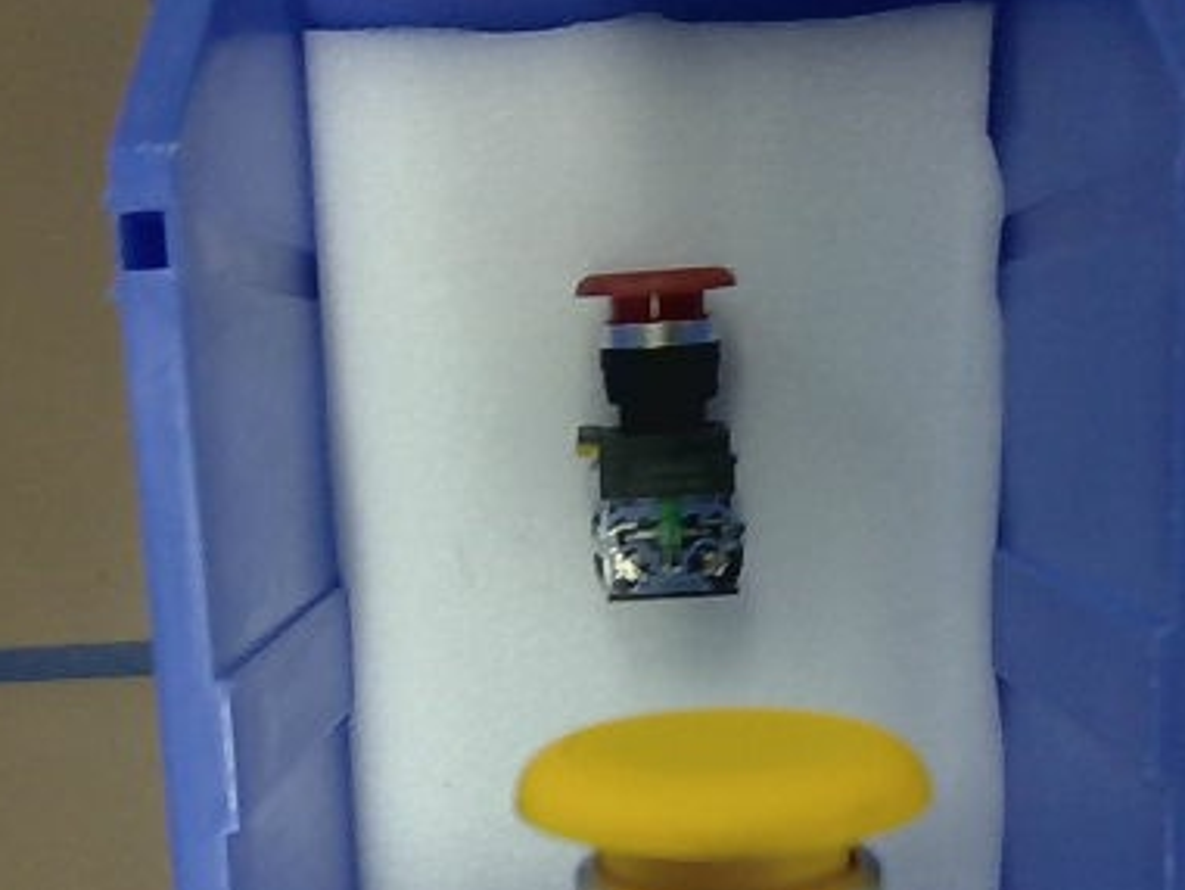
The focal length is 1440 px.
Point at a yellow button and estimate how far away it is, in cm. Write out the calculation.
Pixel: (698, 782)
Opposite edges: (517, 791), (928, 791)
Apparent size = 928 - 517 = 411 px
Real size ≈ 4.1 cm
Distance = focal length · real size / apparent size = 1440 · 4.1 / 411 = 14.4 cm
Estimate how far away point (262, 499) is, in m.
0.309
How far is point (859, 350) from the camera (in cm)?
36.7
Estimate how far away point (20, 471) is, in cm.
39.8
